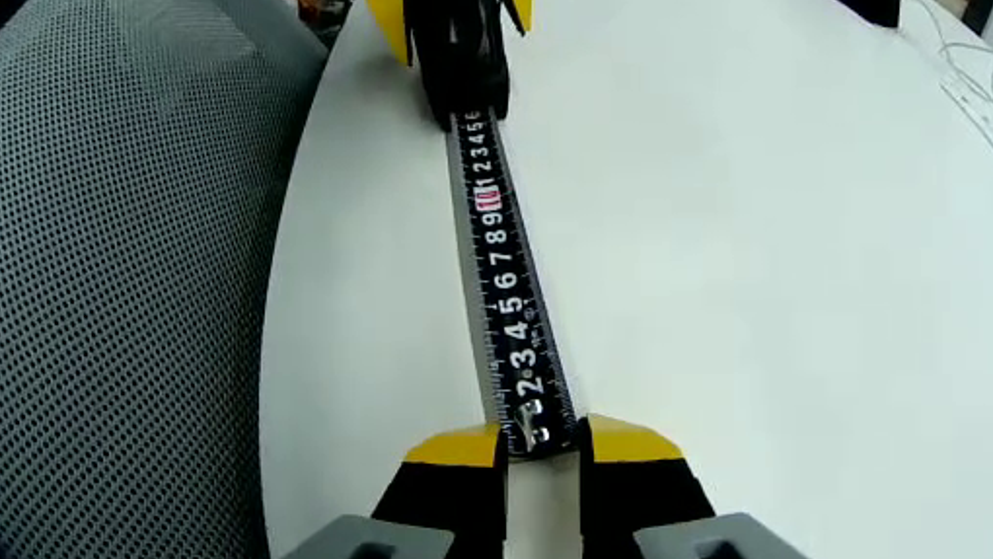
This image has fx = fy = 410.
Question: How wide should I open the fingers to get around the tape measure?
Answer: 2.6 cm.

